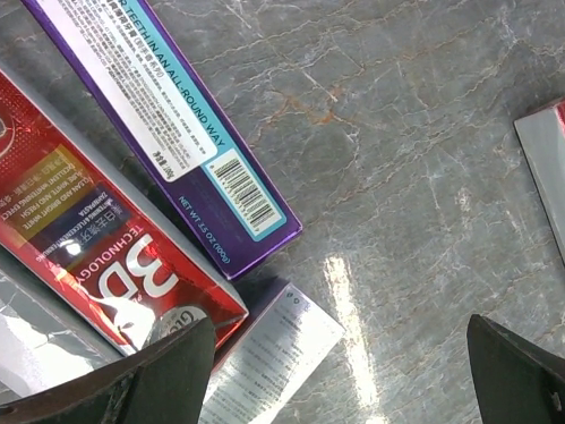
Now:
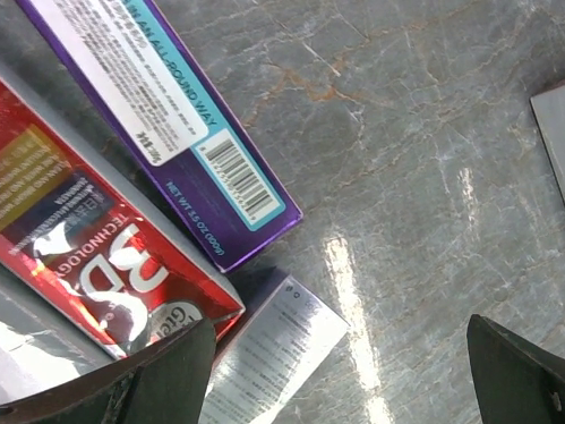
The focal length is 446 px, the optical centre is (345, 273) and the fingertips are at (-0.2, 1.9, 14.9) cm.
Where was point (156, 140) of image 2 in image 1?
[170, 158]
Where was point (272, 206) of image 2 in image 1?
[274, 219]
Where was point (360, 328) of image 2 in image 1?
[356, 334]
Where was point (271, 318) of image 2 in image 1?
[272, 322]
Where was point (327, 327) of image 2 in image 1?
[325, 331]
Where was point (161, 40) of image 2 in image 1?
[176, 70]
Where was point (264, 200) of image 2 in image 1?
[267, 213]
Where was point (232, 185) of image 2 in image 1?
[238, 199]
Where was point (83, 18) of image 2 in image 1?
[108, 52]
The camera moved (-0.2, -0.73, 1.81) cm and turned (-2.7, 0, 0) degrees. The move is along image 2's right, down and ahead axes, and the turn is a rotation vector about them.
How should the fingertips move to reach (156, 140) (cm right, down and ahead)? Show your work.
In image 1: (170, 158)
Lens distortion: small
Corrected for the turn = (170, 158) rotated by (2.7, 0, 0) degrees = (168, 135)
Parallax in x = 168 - 156 = 12 px
Pixels from centre = 168 - 345 = -177 px
Depth = (focal length * move right - pixels from centre * move ahead) / parallax = (446 * (-0.2) - (-177) * 1.81) / 12 = (-89.2 - (-320.37)) / 12 = 231.17 / 12 = 19.3 cm
Right of the camera = (x - centre x) * depth / focal length = (156 - 345) * 19.3 / 446 = -8.2 cm
Down from the camera = (y - centre y) * depth / focal length = (140 - 273) * 19.3 / 446 = -5.8 cm
From the fingertips = (right, down, depth) - fingertips = (-8.2, -5.8, 19.3) - (-0.2, 1.9, 14.9) = (-8.0, -7.7, 4.4) cm
Between the fingers? no
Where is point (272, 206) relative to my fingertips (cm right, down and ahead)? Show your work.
In image 1: (274, 219)
Lens distortion: small
Corrected for the turn = (274, 219) rotated by (2.7, 0, 0) degrees = (274, 198)
Parallax in y = 198 - 206 = -8 px, too small to triangulate
Depth by eye ≈ 21.2 cm
Right of the camera = (x - centre x) * depth / focal length = (272 - 345) * 21.2 / 446 = -3.5 cm
Down from the camera = (y - centre y) * depth / focal length = (206 - 273) * 21.2 / 446 = -3.2 cm
From the fingertips = (right, down, depth) - fingertips = (-3.5, -3.2, 21.2) - (-0.2, 1.9, 14.9) = (-3.3, -5.1, 6.3) cm
Between the fingers? no
